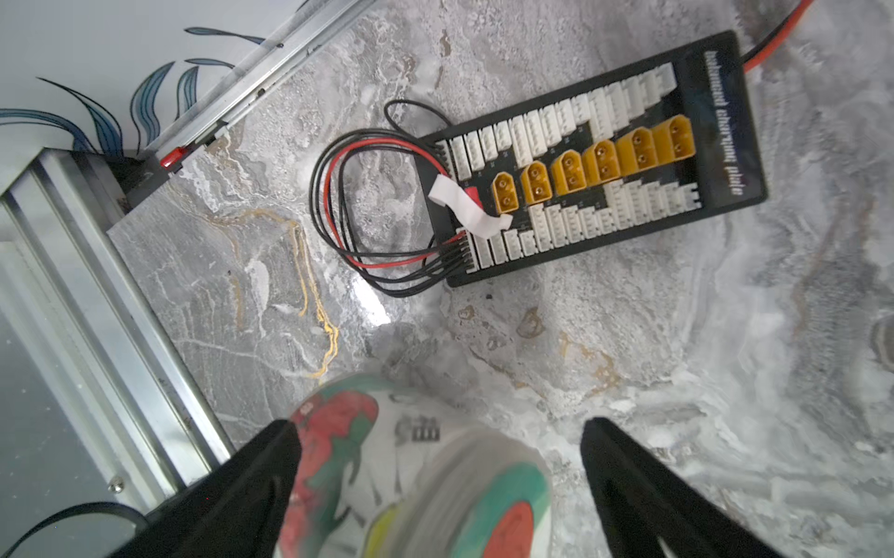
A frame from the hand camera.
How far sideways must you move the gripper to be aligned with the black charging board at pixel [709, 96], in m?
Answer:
0.109 to the right
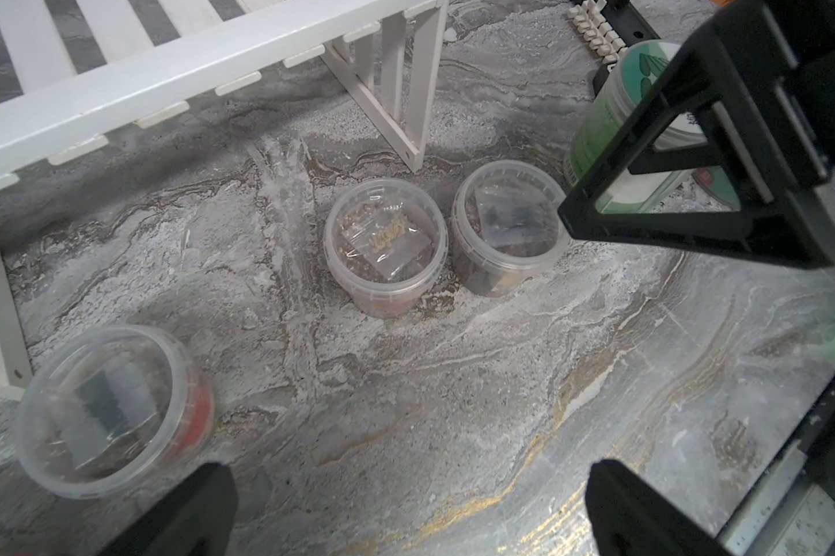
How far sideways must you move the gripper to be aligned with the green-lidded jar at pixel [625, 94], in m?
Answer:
0.136 to the right
